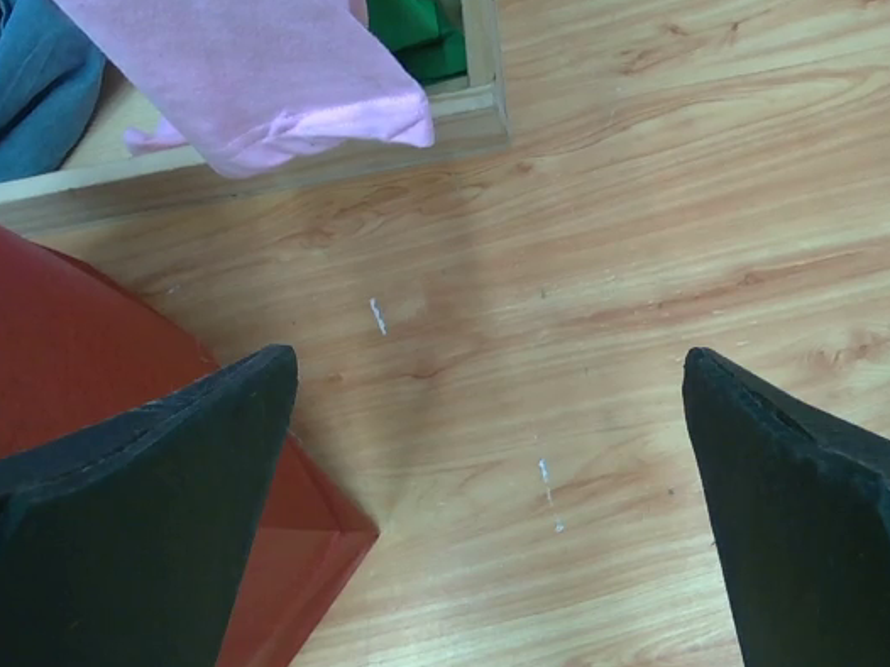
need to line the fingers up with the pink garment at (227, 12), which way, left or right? left
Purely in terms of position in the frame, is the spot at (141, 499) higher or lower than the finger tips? lower
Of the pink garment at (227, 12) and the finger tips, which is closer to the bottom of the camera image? the finger tips
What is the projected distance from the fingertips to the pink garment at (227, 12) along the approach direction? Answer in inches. 4.2 inches
